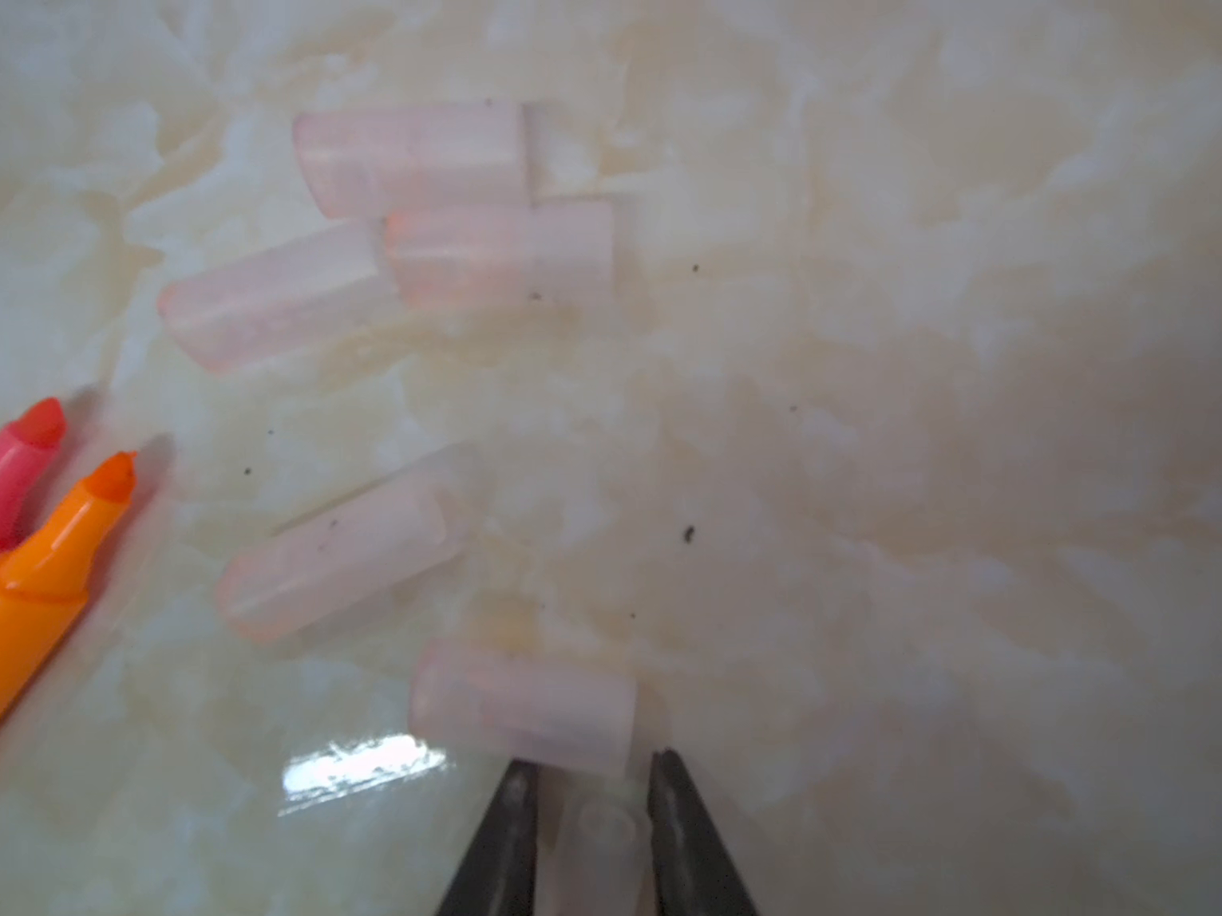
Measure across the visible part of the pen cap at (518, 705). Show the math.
Physical size ≈ 4.1 cm
Opposite edges: (411, 684), (633, 728)
Size in the image = √((633 − 411)² + (728 − 684)²) = 226 px
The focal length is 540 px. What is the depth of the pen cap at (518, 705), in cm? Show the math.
Depth = focal length × physical size / size in the image = 540 × 4.1 / 226 = 9.8 cm
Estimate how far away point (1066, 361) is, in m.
0.09
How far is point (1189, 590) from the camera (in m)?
0.09
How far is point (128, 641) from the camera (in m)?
0.10
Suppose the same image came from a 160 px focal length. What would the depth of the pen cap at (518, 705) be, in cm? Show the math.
Depth = focal length × physical size / size in the image = 160 × 4.1 / 226 = 2.9 cm
